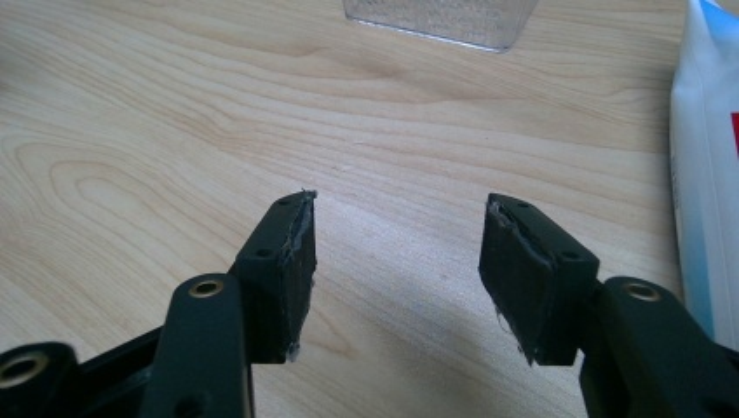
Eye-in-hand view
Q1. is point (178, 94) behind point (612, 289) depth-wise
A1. yes

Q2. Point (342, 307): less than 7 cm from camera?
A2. no

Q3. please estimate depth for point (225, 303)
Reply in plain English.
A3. 6.5 cm or so.

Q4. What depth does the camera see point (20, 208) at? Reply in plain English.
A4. I'd estimate 17.1 cm.

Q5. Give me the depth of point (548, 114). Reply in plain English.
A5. 16.7 cm.

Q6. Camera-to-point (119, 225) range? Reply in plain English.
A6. Roughly 15.9 cm from the viewpoint.

